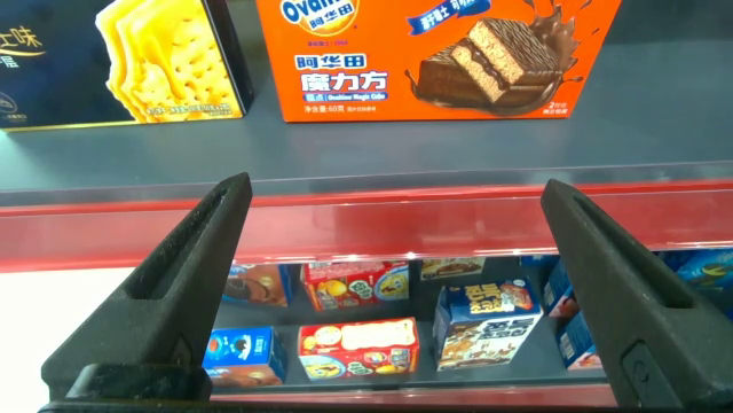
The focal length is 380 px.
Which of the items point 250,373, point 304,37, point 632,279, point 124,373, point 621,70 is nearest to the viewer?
point 124,373

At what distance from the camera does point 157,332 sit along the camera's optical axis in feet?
0.237

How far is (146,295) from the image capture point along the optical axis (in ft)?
0.264

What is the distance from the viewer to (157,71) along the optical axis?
8.30 inches

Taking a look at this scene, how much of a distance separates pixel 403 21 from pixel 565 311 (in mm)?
487

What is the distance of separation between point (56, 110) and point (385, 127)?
0.203 m

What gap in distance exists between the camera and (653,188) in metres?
0.197

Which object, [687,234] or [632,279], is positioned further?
[687,234]

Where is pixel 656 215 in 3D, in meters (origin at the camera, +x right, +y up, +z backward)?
(0.153, -0.002, -0.197)

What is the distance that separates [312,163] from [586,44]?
6.33 inches

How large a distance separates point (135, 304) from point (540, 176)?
196mm

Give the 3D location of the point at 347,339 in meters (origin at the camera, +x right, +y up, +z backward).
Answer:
(-0.023, -0.154, -0.455)

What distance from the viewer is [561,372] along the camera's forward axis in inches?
19.64

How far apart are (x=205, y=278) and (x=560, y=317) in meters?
0.562

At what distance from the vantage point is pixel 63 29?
191 mm

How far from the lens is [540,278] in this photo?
22.17 inches

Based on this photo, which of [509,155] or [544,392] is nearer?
[509,155]

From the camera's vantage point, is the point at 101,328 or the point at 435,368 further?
the point at 435,368

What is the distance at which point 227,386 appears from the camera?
0.473 metres

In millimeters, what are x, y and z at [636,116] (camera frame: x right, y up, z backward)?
(168, 59, -233)

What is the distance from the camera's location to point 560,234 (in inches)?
4.56

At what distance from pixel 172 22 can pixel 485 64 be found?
16.6cm

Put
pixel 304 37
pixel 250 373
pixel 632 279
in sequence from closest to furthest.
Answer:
pixel 632 279
pixel 304 37
pixel 250 373
